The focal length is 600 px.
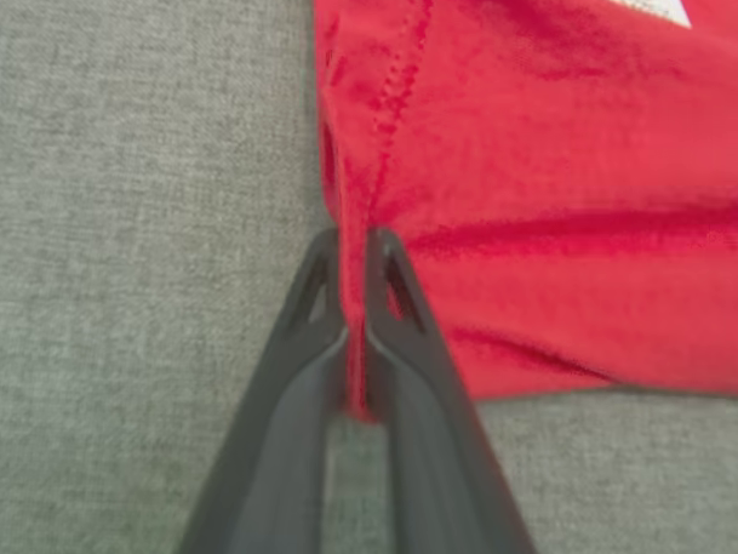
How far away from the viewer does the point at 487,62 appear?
4.81 inches

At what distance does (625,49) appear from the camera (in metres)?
0.12

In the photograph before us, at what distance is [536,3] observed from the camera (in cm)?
12.2

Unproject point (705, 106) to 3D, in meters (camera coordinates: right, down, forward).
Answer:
(0.073, -0.037, 0.127)

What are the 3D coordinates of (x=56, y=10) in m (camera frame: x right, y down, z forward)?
(-0.064, -0.054, 0.112)

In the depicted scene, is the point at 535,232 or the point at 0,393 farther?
the point at 535,232

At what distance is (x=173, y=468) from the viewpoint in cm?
9.4

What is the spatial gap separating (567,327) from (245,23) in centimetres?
8.9

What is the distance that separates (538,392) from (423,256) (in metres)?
0.03

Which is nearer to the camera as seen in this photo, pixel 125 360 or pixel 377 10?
pixel 125 360

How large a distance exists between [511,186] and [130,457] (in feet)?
0.27

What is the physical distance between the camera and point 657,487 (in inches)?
4.37

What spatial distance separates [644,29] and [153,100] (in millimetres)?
104

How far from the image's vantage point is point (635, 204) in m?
0.12

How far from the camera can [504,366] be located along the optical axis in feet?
0.36

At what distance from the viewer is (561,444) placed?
109 mm

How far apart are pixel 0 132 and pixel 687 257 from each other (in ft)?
0.44

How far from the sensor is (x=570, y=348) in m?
0.11

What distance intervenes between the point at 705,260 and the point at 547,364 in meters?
0.04

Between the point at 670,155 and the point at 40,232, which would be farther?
the point at 670,155

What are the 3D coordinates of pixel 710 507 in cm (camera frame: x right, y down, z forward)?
(6.1, 4.1, 11.2)
